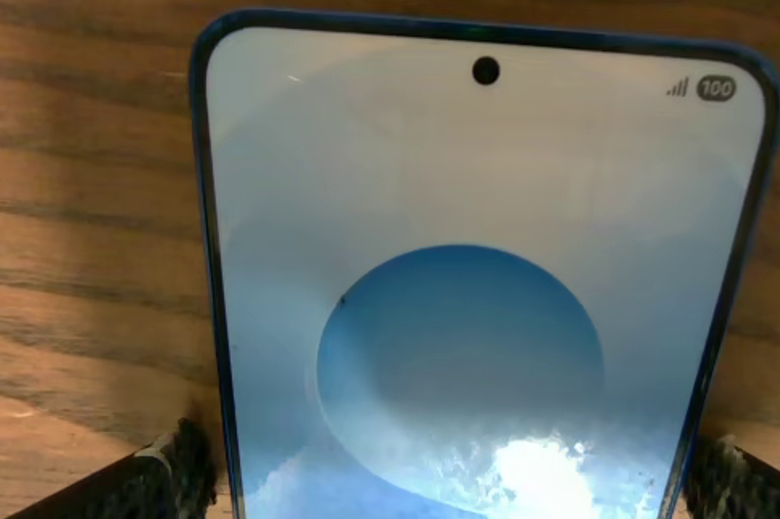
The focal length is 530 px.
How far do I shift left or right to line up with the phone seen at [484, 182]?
Right 0.5 cm.
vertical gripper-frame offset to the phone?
Up 5.4 cm.
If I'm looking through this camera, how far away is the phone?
7.1 cm.
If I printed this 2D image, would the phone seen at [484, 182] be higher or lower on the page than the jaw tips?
Higher.
